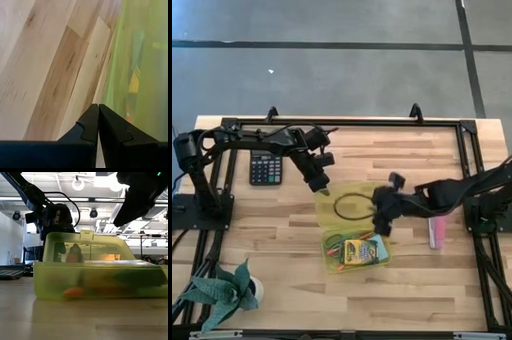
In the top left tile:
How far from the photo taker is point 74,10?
0.630 ft

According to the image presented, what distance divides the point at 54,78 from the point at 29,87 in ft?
0.107

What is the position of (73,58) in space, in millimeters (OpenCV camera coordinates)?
(-13, -33, 199)

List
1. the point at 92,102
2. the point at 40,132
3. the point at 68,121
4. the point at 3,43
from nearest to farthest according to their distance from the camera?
the point at 3,43 → the point at 40,132 → the point at 68,121 → the point at 92,102

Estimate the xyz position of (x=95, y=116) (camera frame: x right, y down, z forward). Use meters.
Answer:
(0.006, 0.018, 0.082)

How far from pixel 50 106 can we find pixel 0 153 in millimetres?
147

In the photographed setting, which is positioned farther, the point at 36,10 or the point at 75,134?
the point at 36,10

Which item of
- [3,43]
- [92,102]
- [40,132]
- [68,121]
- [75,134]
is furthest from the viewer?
[92,102]

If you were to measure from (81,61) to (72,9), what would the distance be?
0.219ft

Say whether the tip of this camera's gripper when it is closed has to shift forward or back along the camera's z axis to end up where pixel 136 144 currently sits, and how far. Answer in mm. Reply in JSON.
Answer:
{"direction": "back", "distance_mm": 60}

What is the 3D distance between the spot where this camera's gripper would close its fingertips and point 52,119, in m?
0.092

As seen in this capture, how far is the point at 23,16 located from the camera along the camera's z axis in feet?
0.486

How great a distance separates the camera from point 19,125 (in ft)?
0.510

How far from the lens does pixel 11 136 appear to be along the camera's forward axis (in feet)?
0.496

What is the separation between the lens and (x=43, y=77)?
170mm

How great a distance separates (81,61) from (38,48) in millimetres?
64

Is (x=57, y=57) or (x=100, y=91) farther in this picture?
(x=100, y=91)

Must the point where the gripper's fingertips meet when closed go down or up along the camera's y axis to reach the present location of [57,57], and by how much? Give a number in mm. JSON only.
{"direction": "up", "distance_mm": 52}

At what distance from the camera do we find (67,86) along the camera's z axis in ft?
0.637

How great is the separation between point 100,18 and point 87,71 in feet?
0.278

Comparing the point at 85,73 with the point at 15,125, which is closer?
the point at 15,125

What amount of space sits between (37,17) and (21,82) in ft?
0.229

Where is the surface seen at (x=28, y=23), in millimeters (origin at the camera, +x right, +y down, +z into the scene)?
(-55, -61, 152)

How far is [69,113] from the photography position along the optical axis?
20.0 cm

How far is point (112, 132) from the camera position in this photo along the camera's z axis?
2.71 inches

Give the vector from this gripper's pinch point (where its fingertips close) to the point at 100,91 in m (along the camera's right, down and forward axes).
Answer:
(0.014, -0.008, 0.132)

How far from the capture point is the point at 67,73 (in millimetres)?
193
